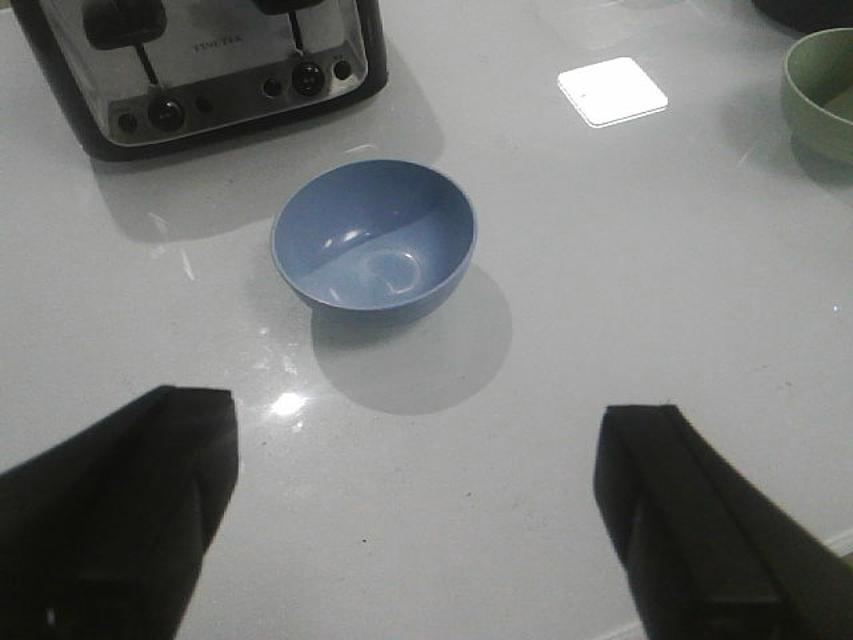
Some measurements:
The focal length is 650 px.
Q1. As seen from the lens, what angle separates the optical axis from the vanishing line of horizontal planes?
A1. 54 degrees

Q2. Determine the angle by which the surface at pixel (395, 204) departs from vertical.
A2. 30 degrees

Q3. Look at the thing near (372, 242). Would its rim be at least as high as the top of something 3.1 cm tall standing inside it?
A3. yep

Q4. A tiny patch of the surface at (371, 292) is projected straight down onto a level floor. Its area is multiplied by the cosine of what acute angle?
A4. 7 degrees

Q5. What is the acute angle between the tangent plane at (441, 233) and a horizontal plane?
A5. 58 degrees

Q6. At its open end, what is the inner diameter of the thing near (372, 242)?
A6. 12.9 cm

